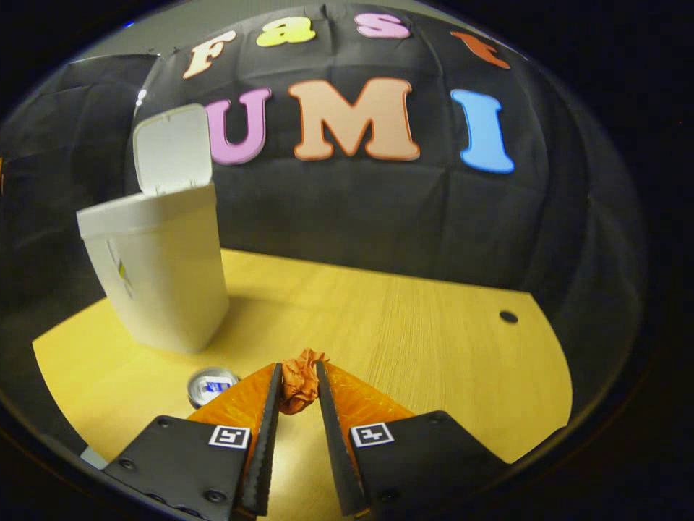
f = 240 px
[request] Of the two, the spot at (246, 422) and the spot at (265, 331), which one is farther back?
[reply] The spot at (265, 331).
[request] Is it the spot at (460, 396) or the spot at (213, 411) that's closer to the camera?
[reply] The spot at (213, 411).
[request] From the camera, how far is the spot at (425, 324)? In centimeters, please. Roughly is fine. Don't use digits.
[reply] Forty centimetres.
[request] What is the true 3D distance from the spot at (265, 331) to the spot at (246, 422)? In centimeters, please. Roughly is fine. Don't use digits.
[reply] Thirty-one centimetres.
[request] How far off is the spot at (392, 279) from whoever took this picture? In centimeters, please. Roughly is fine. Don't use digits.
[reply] Fifty-six centimetres.
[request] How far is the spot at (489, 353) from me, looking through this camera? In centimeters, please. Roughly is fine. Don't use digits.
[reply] Thirty-two centimetres.
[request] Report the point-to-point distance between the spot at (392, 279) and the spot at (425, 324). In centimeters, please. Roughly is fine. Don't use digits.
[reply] Nineteen centimetres.
